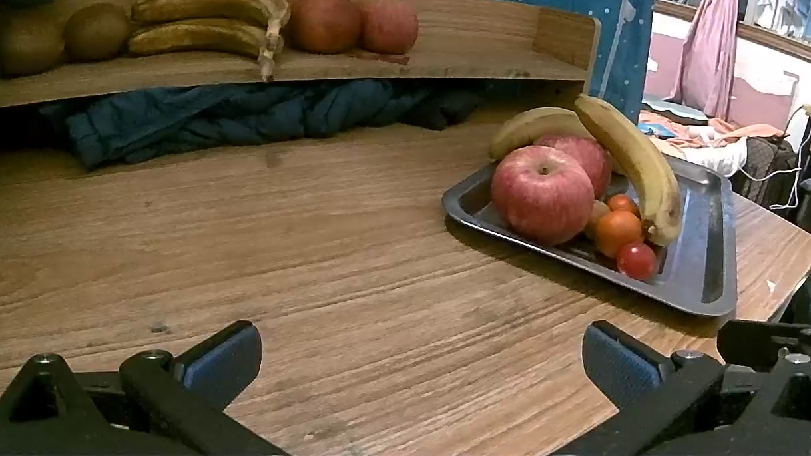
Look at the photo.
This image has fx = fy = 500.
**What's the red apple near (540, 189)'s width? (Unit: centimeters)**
6.4

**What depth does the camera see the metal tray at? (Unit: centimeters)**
29.7

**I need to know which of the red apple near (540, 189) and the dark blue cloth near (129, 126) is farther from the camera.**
dark blue cloth

